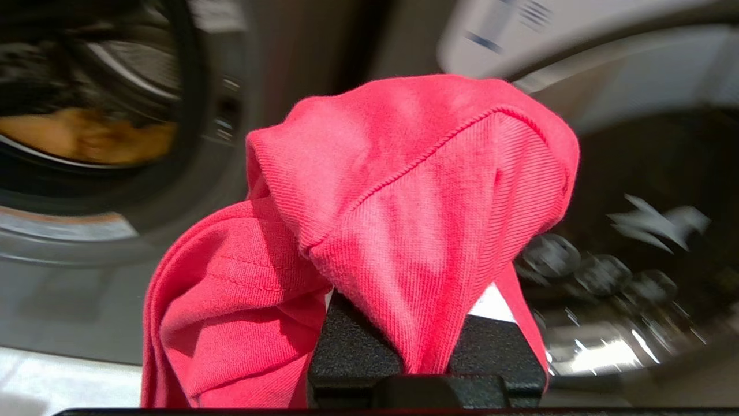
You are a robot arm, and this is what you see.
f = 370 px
- what depth is the surface at [86, 62] at
Use m.
- 0.797 metres
- Could you estimate how far the surface at [690, 396] is from the camera? Use m.
- 0.648 metres
- Out of the surface at [120, 230] and the surface at [340, 18], which one is the farther away?
- the surface at [120, 230]
- Quick one: depth of the surface at [686, 118]? Use m.
- 0.318 metres
- Using depth, how far is the surface at [690, 396] from the surface at [686, 118]? Use m.
- 0.596 metres
